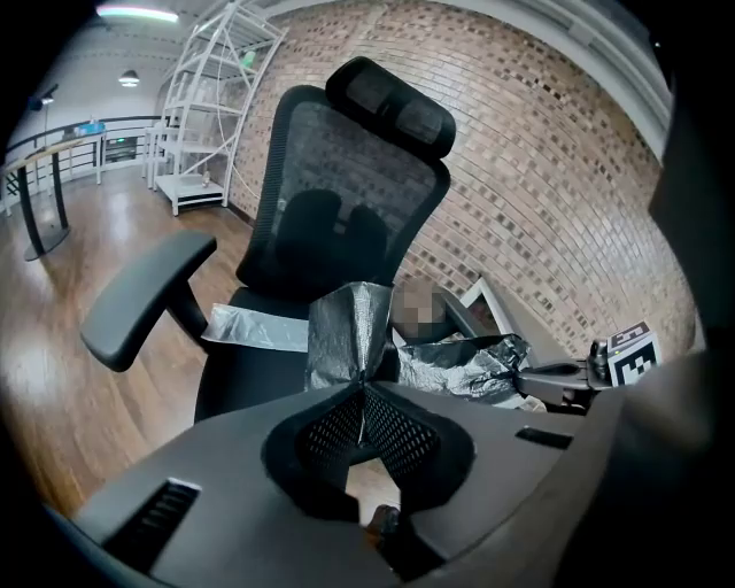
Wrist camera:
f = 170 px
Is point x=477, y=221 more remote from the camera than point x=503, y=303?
Yes

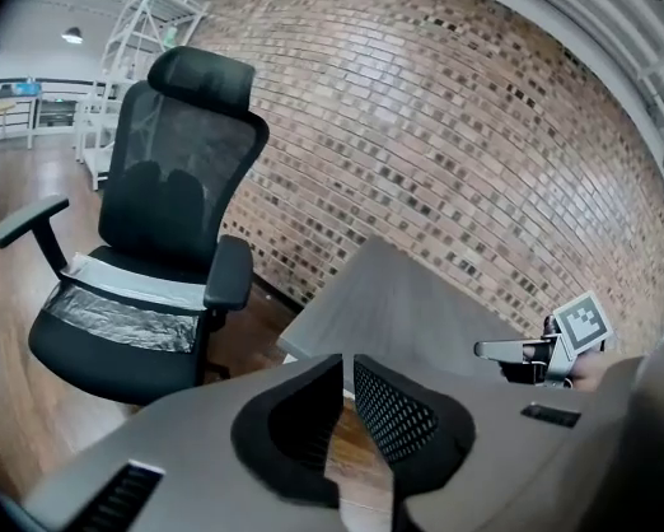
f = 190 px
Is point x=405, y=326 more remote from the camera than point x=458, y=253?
No

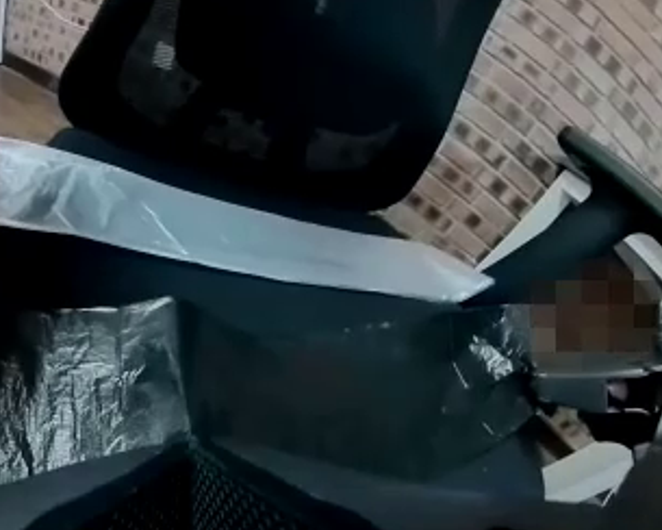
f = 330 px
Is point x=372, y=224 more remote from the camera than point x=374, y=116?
Yes

